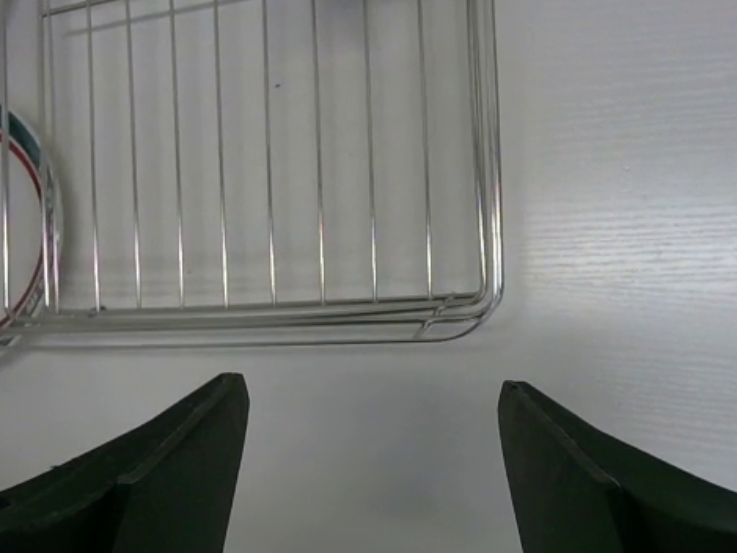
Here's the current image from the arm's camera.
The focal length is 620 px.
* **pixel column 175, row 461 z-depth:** 9.8 cm.
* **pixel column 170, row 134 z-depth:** 39.8 cm.
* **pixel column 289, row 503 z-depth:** 36.1 cm.
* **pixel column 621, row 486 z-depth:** 8.0 cm.
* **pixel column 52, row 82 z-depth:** 42.9 cm.
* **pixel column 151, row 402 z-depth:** 39.3 cm.
